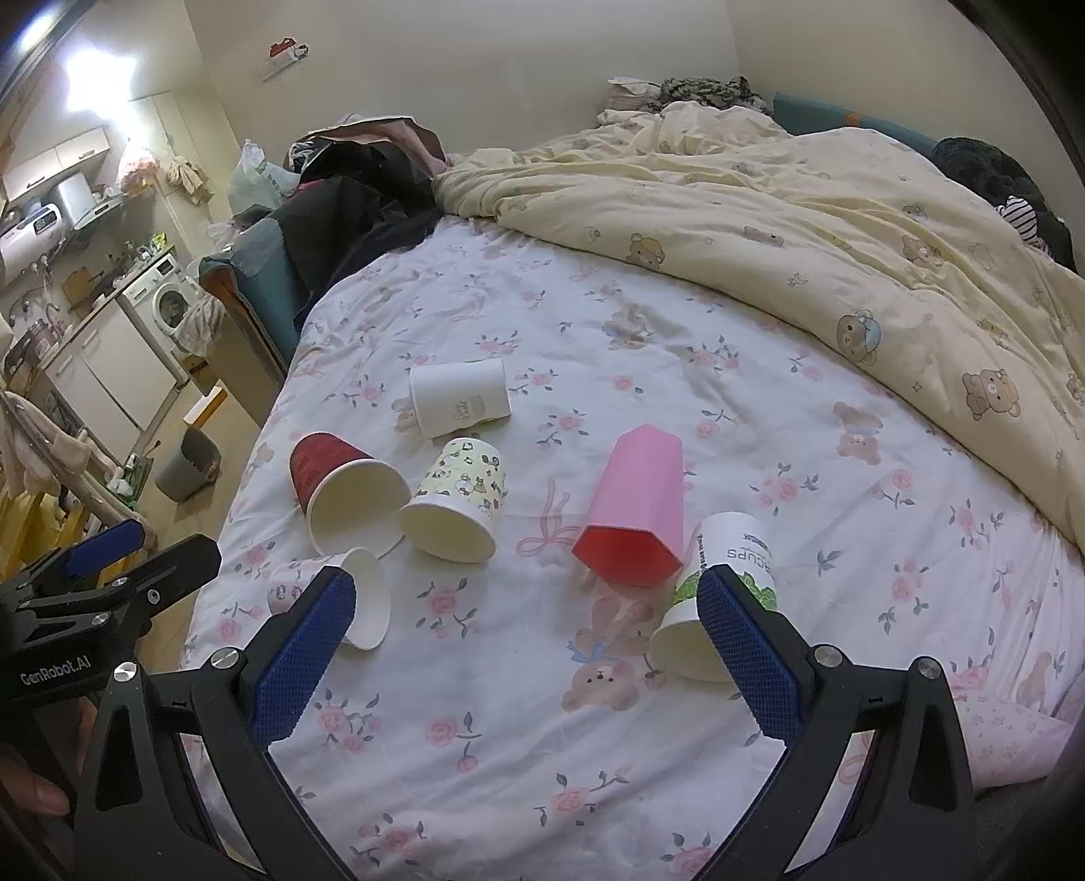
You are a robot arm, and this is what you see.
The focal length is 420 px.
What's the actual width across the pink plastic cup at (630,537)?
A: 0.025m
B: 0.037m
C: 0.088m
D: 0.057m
D: 0.057m
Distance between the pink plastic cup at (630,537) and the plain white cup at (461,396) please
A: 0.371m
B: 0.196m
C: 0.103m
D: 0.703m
B: 0.196m
